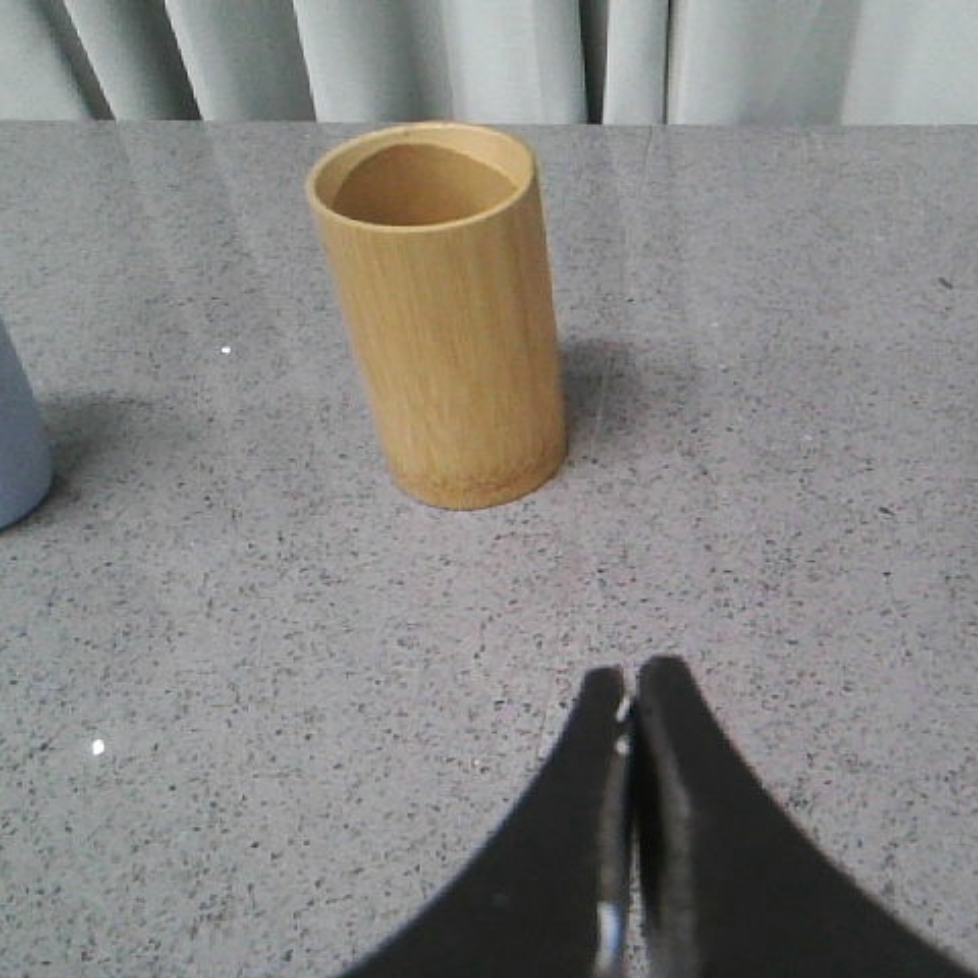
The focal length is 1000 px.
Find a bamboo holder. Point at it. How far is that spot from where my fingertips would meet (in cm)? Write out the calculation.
Where the fingertips would meet: pixel (655, 740), depth ~ 11.7 cm
Bamboo holder: pixel (424, 204), depth ~ 39.4 cm
Forward = object depth - fingertip depth = 39.4 - 11.7 = 27.7 cm
Right of the fingertips ~ -8.3 cm
Down from the fingertips ~ -13.4 cm
Total distance = sqrt(forward**2 + right**2 + down**2) = sqrt(27.7**2 + (-8.3)**2 + (-13.4)**2) = 31.9 cm
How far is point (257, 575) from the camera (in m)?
0.388
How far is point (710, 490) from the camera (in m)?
0.415
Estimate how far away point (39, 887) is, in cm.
30.0
